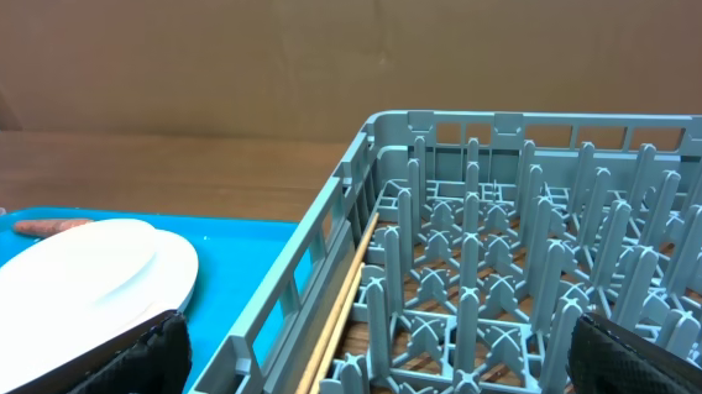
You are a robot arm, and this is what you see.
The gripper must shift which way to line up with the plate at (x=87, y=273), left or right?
left

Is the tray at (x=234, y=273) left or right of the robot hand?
left

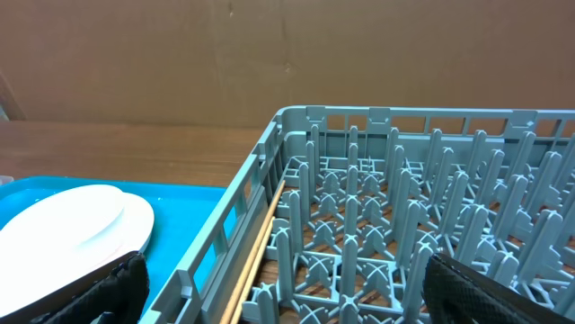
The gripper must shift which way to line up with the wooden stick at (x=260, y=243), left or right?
left

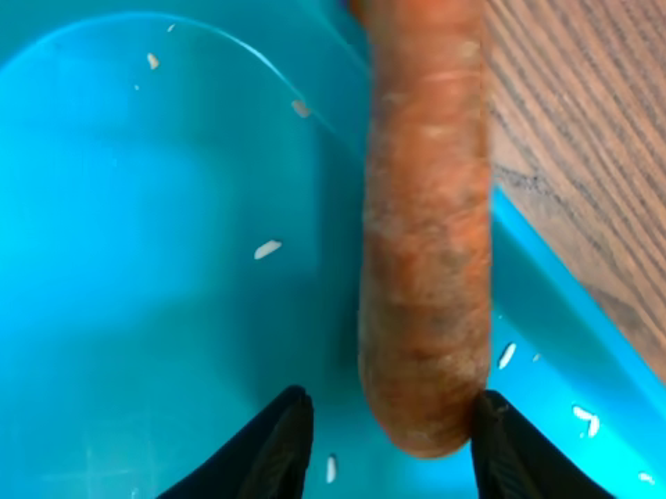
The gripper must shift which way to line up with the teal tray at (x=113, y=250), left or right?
left

